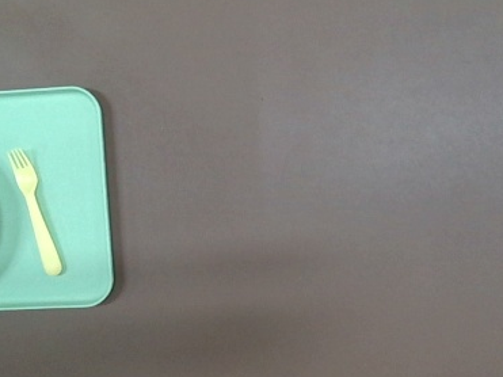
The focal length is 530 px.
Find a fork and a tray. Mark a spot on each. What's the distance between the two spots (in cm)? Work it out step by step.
Fork: at (25, 172), depth ≈ 63.6 cm
Tray: at (54, 122), depth ≈ 63.1 cm
Offset across the image ≈ 7.2 cm
Depth offset = 63.6 − 63.1 = 0.5 cm
Total distance = √(offset across the image² + depth offset²) = √(7.2² + 0.5²) = 7.2 cm
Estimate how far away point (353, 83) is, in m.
0.61
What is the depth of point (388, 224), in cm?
61.9
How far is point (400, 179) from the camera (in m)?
0.61
